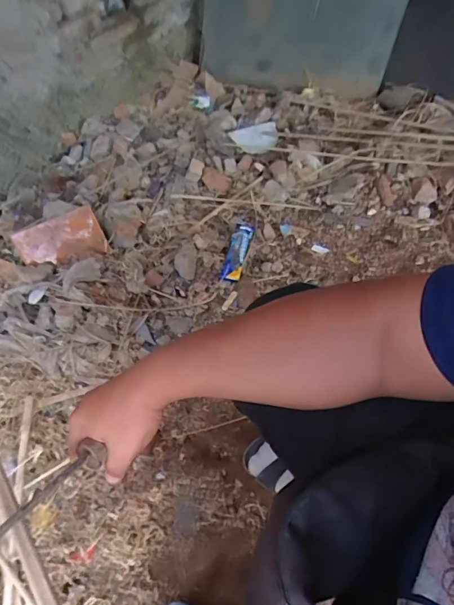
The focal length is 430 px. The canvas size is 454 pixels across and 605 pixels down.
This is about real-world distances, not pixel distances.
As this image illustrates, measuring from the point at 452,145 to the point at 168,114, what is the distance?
93.3 cm

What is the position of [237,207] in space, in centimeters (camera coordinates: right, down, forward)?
(2.9, -26.0, 116.7)

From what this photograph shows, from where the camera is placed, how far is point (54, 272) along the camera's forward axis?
40.19 inches

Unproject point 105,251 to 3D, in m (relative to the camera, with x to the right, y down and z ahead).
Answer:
(-0.307, -0.129, 1.075)

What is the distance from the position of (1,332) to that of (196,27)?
149.6 centimetres

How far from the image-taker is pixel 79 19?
1365mm

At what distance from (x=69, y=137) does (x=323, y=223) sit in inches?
35.12

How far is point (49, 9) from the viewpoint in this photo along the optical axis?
124.8cm

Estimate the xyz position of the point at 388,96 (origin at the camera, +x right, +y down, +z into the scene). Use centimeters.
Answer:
(52.5, -67.0, 138.4)

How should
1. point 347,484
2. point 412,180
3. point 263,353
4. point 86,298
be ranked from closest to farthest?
point 347,484 → point 263,353 → point 86,298 → point 412,180

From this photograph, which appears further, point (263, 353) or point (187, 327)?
point (187, 327)

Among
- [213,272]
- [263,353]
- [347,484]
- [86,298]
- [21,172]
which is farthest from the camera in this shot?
[21,172]

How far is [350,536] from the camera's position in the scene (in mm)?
321

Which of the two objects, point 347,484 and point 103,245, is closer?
point 347,484

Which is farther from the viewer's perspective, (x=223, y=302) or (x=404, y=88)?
(x=404, y=88)

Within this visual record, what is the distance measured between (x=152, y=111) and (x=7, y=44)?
0.51 meters

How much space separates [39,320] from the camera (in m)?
0.94

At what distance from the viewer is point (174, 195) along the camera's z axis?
3.903 feet

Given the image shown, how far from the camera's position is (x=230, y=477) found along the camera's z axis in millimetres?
769

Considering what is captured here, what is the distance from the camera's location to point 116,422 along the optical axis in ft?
1.33

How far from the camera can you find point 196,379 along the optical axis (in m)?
0.39

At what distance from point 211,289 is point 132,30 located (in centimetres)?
111.7

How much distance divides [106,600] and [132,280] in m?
0.62
